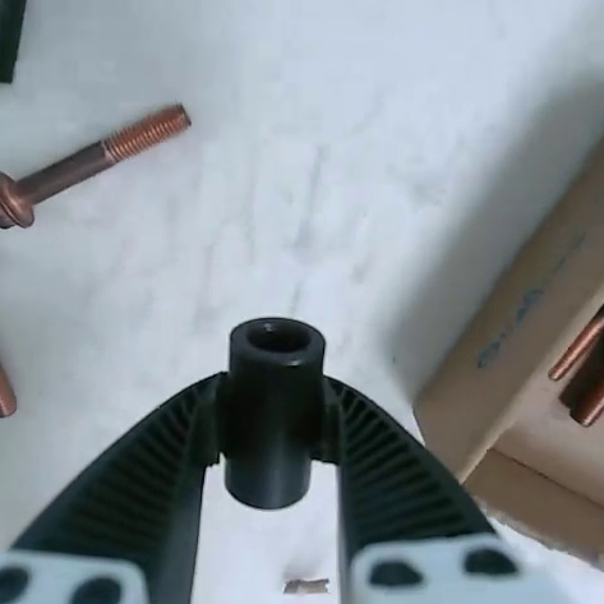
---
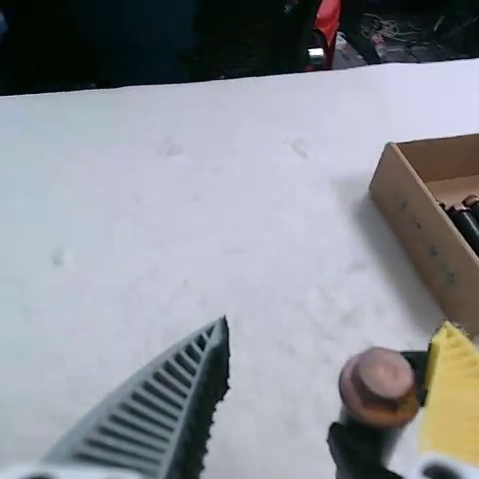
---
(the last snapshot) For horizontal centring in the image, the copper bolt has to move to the left.
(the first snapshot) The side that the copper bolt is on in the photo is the left.
